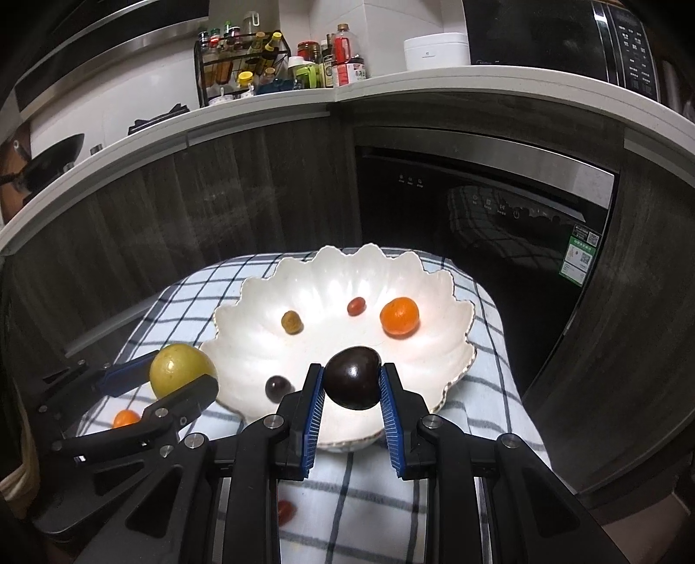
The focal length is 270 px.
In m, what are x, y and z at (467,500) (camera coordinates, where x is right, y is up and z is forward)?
(0.027, -0.046, 0.044)

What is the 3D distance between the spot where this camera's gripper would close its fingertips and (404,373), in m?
0.156

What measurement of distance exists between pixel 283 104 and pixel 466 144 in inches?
16.37

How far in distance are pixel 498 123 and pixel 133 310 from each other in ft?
2.869

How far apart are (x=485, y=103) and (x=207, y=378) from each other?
0.481 meters

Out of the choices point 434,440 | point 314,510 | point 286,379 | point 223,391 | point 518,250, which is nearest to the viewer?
point 434,440

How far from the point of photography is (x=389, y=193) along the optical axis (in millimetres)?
596

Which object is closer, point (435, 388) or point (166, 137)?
point (435, 388)

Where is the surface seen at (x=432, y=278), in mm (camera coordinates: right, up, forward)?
(99, 26, 313)

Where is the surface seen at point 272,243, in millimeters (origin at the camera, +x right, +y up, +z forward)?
(-209, 152, 681)

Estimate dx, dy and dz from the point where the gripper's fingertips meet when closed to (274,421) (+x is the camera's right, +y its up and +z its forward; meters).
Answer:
(-0.025, -0.002, -0.054)

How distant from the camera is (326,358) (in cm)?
30.0

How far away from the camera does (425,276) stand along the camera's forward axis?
0.322 meters

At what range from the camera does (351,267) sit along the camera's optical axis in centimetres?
37.7

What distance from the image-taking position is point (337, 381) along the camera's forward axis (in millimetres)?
111

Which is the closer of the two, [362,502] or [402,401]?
[402,401]

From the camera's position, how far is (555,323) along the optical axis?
35.0cm

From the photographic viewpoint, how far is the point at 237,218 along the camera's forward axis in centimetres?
59.2

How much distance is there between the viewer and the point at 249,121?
479mm

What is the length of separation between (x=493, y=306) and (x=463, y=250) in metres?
0.175

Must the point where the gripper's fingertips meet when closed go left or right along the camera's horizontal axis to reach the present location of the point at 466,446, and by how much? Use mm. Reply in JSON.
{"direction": "right", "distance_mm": 32}

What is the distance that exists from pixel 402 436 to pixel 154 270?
679 mm

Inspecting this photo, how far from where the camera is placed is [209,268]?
516 millimetres

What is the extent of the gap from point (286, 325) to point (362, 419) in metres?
0.156

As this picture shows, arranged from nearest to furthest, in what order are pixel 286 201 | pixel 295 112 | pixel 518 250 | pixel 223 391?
pixel 223 391 → pixel 518 250 → pixel 295 112 → pixel 286 201

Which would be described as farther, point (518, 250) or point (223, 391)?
point (518, 250)

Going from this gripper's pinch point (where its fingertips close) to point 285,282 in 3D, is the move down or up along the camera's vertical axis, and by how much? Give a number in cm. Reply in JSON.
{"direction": "up", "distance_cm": 6.1}
